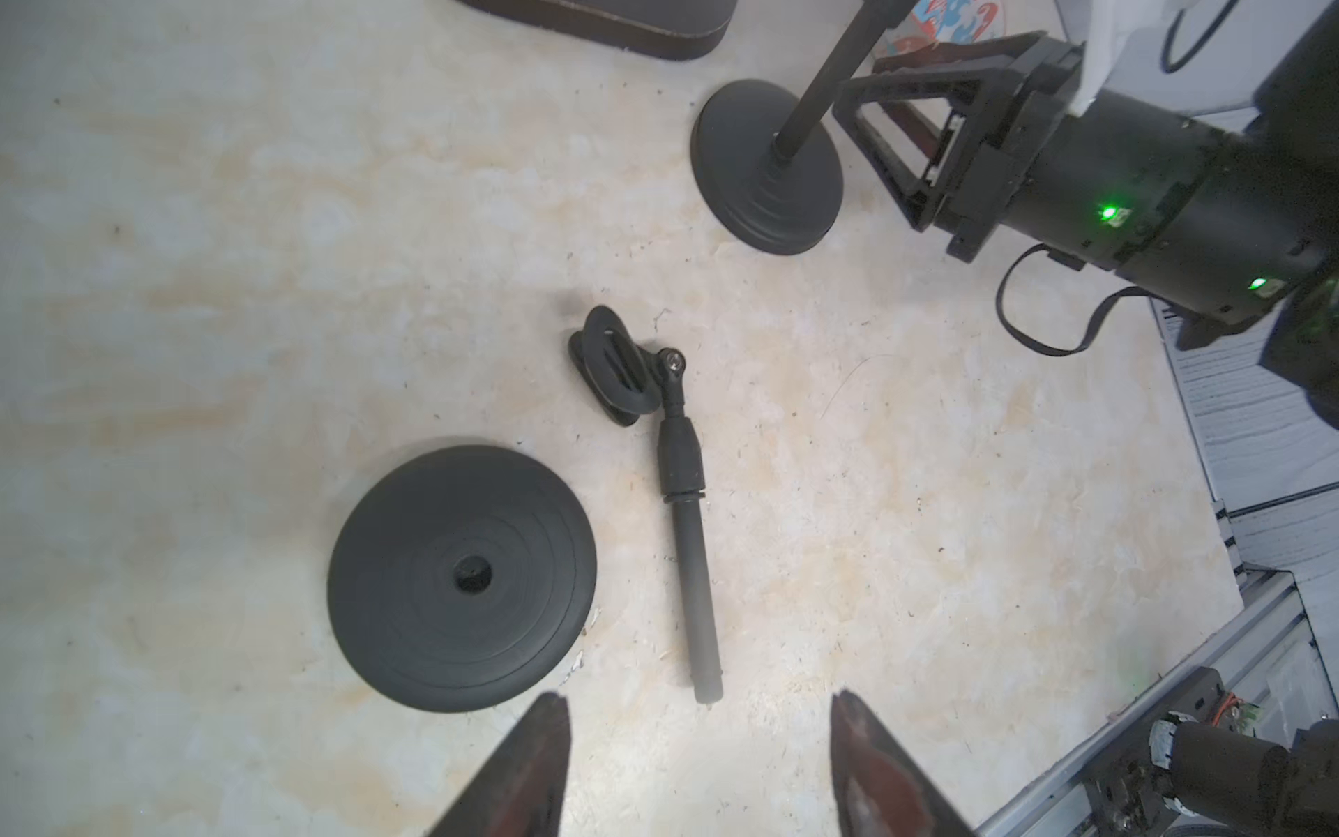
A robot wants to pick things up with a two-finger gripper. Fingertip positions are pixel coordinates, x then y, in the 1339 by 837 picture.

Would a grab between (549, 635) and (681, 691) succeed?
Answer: No

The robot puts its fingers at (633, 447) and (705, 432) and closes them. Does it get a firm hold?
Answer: Yes

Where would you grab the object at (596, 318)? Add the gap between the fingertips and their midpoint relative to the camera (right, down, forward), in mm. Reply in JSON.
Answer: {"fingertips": [[644, 508], [716, 476]], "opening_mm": 48, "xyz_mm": [-2, 26, 272]}

